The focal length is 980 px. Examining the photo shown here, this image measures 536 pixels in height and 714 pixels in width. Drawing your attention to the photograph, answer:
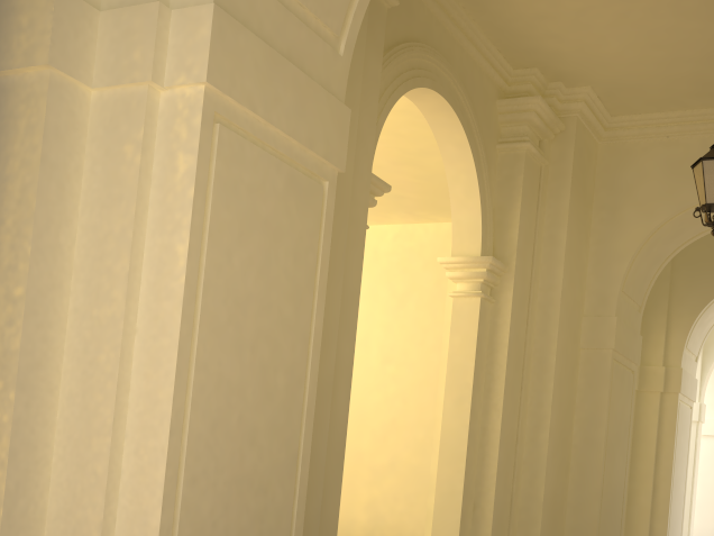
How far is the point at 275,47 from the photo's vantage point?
611 centimetres

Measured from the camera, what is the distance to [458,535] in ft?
35.6

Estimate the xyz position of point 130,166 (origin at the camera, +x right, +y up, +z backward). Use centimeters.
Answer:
(-121, 52, -552)

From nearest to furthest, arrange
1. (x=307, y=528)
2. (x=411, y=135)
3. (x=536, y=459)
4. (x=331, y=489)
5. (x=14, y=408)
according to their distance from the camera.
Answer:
1. (x=14, y=408)
2. (x=307, y=528)
3. (x=331, y=489)
4. (x=536, y=459)
5. (x=411, y=135)

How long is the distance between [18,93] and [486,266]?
671 centimetres

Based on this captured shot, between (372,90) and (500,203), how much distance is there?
146 inches

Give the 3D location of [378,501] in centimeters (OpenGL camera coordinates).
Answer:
(41, -451, -1873)

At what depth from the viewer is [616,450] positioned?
13.0 metres

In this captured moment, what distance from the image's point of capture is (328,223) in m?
6.58

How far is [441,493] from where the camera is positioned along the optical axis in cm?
1109

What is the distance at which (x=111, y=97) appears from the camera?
5695 millimetres

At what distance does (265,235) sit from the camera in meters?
5.95

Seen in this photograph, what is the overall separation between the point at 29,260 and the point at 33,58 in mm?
1061

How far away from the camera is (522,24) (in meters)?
11.1

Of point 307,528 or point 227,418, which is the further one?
point 307,528

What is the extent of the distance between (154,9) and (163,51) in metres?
0.21

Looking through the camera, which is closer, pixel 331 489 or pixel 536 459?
pixel 331 489

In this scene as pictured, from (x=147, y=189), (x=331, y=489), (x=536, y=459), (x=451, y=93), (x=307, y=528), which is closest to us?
(x=147, y=189)

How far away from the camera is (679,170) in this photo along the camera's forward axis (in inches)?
506

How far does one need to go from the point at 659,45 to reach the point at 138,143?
24.4ft

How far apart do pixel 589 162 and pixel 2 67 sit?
900 centimetres

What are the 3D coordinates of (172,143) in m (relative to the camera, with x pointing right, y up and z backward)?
(-0.99, 0.65, -5.54)
